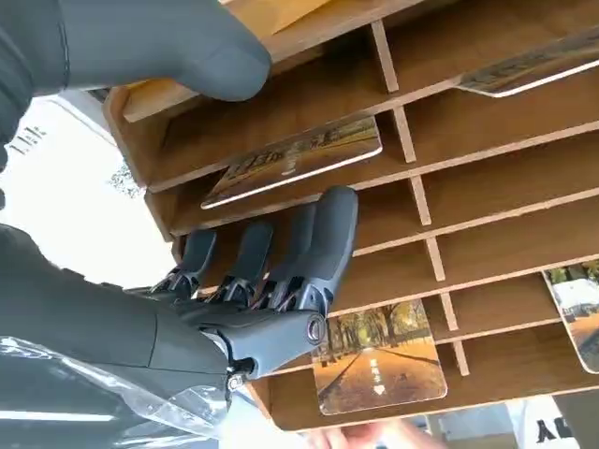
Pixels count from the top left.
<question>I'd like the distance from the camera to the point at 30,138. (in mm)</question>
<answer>197 mm</answer>
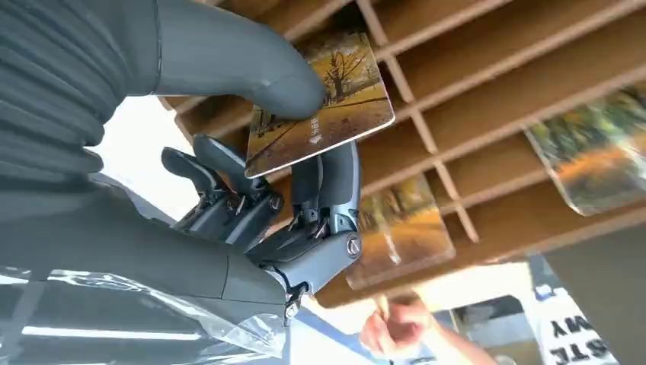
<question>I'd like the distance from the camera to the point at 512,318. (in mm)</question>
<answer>2742 mm</answer>
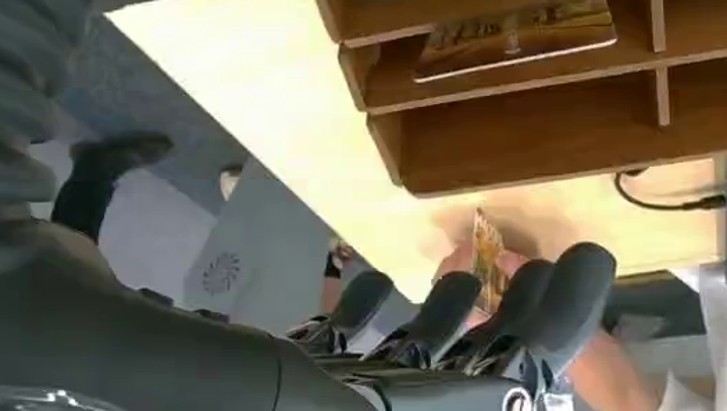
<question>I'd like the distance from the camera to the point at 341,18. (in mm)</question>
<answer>204 mm</answer>
